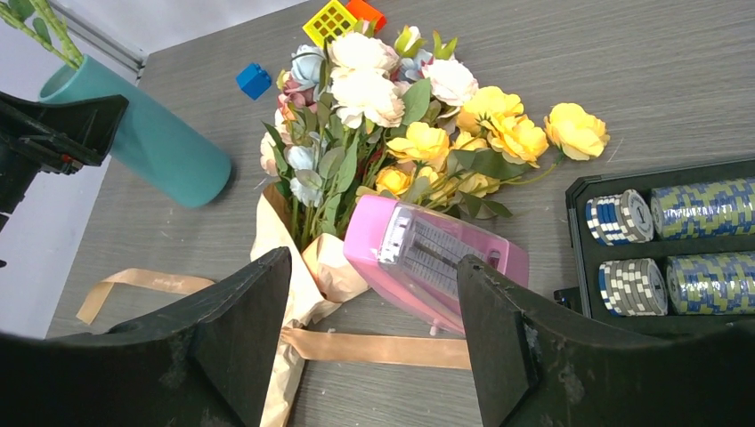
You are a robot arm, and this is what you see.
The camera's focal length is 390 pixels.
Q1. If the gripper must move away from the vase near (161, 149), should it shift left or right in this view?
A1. right

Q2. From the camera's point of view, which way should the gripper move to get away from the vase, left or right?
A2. right

